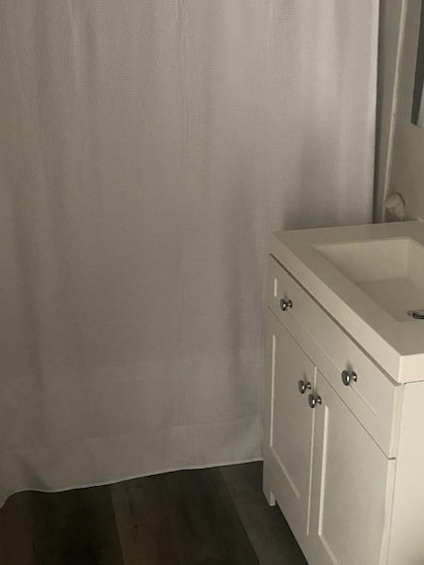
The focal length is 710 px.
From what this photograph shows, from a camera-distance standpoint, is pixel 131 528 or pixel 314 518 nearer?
pixel 314 518

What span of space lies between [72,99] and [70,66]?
0.09 meters

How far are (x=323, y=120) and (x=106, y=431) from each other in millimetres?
1173

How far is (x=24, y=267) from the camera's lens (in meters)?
2.06

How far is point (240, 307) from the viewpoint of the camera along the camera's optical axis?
2.25m

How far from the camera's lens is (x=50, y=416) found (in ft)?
7.27

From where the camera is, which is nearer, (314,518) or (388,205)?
(314,518)

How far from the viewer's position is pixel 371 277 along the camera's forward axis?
191 cm

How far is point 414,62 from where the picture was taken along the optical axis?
199 centimetres

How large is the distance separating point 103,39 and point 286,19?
1.70 feet

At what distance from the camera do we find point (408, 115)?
6.76ft

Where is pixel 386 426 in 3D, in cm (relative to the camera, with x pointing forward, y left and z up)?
(136, -33, -27)

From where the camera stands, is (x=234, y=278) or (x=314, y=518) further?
(x=234, y=278)

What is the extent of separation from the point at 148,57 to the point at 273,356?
896mm

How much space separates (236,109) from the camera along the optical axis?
2019 mm

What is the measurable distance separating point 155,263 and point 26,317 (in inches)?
15.8

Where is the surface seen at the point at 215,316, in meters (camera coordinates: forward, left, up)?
(2.24, -0.01, -0.10)

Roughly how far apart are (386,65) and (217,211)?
27.0 inches

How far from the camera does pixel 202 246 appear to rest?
7.04 feet

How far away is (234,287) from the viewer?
2219mm

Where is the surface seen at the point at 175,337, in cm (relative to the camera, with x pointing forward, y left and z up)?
(224, 11, -17)
